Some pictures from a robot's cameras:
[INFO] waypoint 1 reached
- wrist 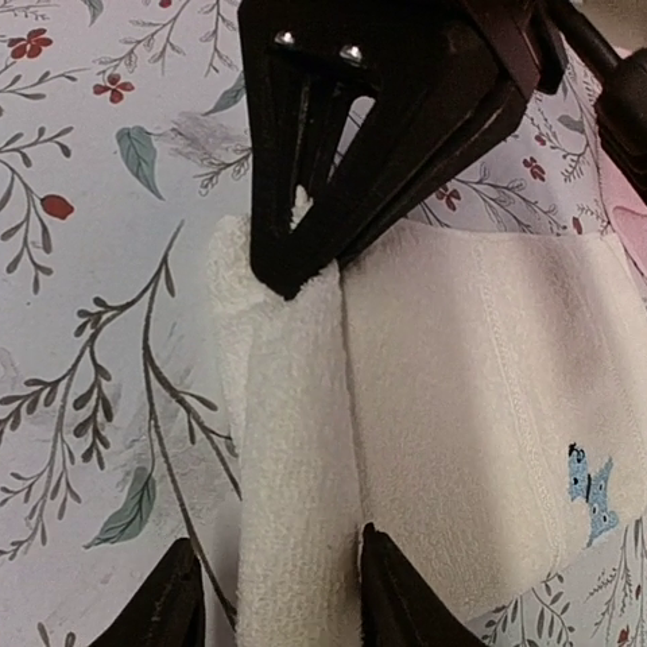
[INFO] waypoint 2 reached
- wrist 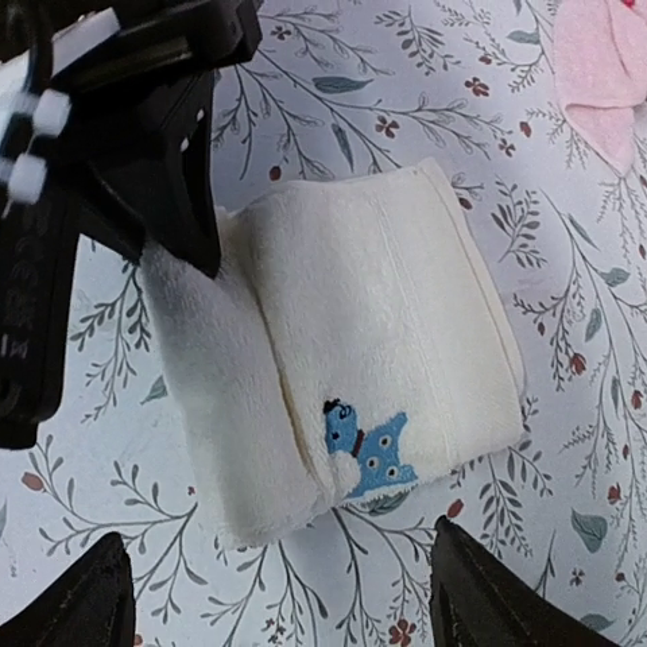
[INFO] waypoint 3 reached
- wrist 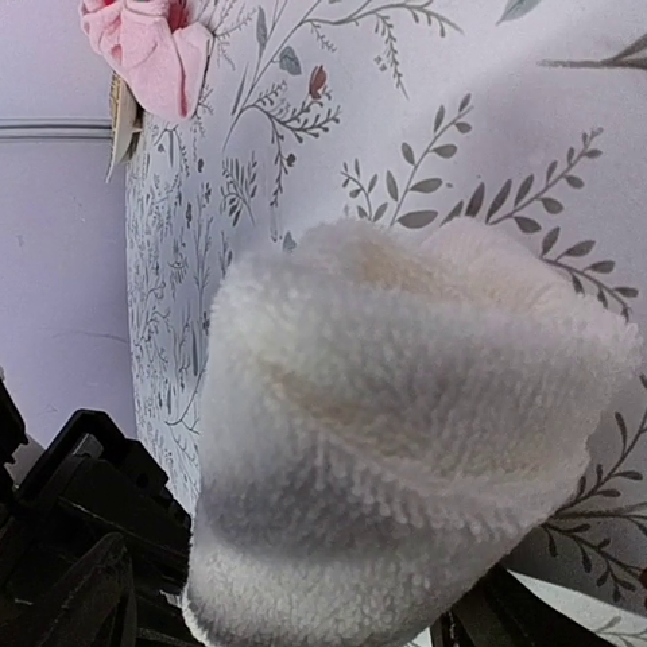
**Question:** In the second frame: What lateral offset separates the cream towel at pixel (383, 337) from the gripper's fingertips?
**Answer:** Measured sideways from the fingers, the position of the cream towel at pixel (383, 337) is 4.4 cm right.

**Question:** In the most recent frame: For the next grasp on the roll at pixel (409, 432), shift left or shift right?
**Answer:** The roll at pixel (409, 432) lies to the gripper's right.

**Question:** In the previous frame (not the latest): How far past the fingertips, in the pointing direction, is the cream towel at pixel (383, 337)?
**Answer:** In the gripper's forward direction, the gap from the tips to the cream towel at pixel (383, 337) measures 10.5 cm.

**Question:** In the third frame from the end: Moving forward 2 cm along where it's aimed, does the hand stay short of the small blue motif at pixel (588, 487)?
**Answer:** Yes.

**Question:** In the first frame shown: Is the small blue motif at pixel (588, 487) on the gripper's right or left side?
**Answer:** Relative to the end effector, the small blue motif at pixel (588, 487) falls on the right.

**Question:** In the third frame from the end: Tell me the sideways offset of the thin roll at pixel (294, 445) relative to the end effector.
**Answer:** The TCP must translate sideways to align with the thin roll at pixel (294, 445), by 0.3 cm right.

